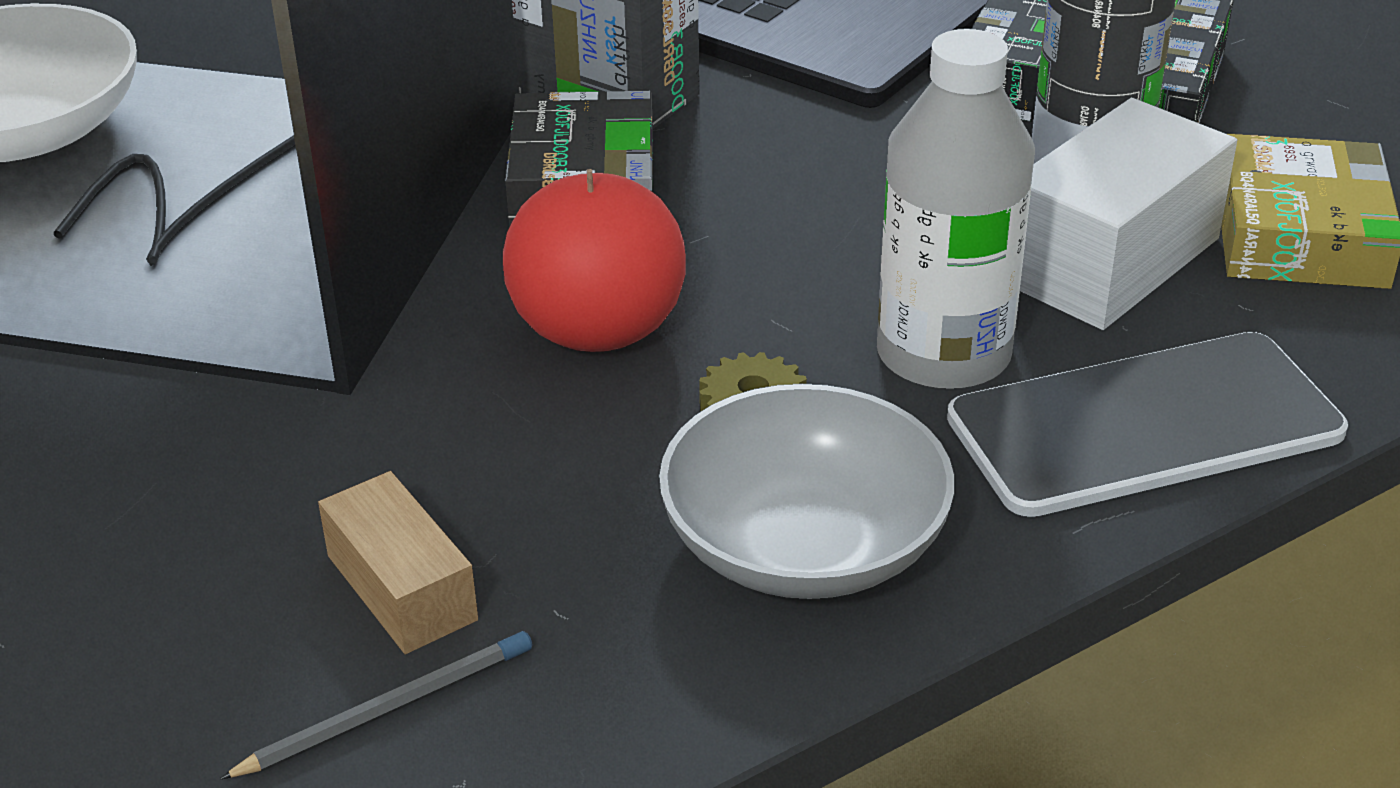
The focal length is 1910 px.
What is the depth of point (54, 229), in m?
0.925
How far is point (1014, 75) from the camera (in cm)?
99.3
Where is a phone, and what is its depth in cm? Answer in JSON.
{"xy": [1143, 423], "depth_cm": 79.7}
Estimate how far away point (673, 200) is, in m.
0.950
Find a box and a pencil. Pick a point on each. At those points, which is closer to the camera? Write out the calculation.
Box: at (577, 139), depth ≈ 94.3 cm
Pencil: at (382, 705), depth ≈ 68.2 cm
Comparison: 68.2 < 94.3
Closer to the camera: pencil
